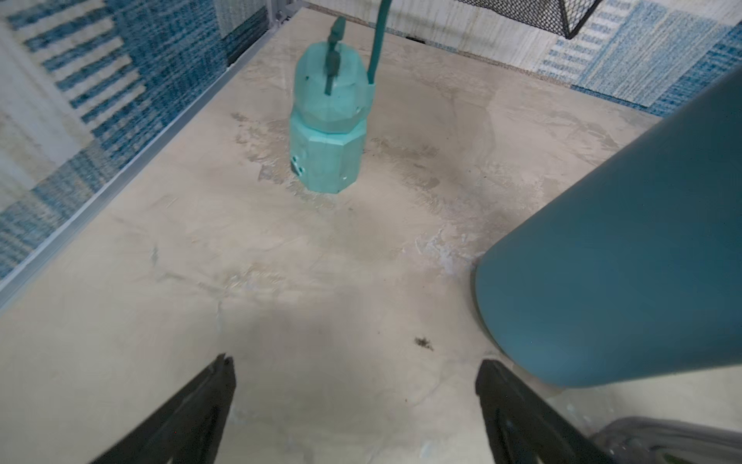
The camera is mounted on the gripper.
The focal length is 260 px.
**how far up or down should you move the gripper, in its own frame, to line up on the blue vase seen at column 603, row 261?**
2.5 cm up.

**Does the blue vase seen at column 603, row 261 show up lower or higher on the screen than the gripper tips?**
Higher.

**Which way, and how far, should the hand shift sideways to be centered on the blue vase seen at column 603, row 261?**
10.5 cm to the right.

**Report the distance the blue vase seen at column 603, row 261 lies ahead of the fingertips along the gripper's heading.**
3.1 cm.

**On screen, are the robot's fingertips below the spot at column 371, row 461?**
No.

